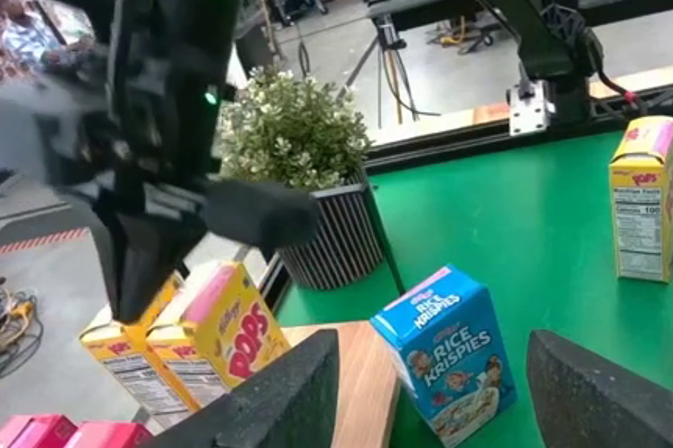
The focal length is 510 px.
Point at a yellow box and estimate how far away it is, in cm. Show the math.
Position in the image: (216, 336)
Endpoints: (165, 363), (260, 295)
Apparent span = √((260 - 165)² + (363 - 295)²) = 117 px
True span ≈ 8.0 cm
Depth = focal length × true span / apparent span = 510 × 8.0 / 117 = 34.9 cm
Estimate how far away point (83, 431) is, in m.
0.268
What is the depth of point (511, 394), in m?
0.387
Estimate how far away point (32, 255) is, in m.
3.285
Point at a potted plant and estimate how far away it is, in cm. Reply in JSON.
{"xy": [292, 130], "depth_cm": 48.6}
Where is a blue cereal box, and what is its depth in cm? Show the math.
Position in the image: (437, 327)
Endpoints: (406, 386), (497, 323)
Apparent span = √((497 - 406)² + (386 - 323)²) = 111 px
True span ≈ 7.6 cm
Depth = focal length × true span / apparent span = 510 × 7.6 / 111 = 34.9 cm
